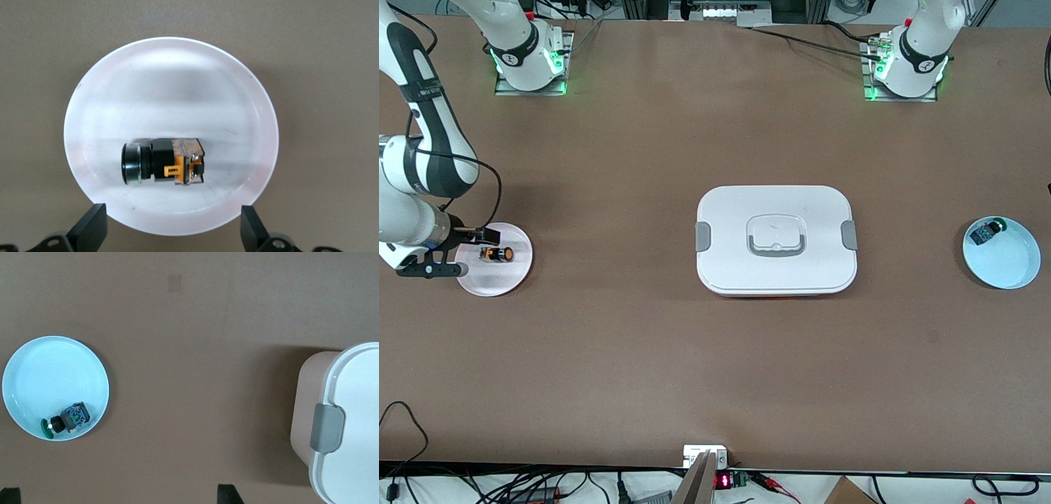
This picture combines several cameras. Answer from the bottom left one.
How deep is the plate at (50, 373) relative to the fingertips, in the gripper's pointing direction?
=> 42.2 centimeters.
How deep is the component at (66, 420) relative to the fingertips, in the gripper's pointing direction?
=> 39.7 centimeters.
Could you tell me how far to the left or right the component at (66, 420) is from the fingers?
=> Left: 12.0 centimeters.
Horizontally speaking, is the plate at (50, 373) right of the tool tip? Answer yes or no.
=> No.
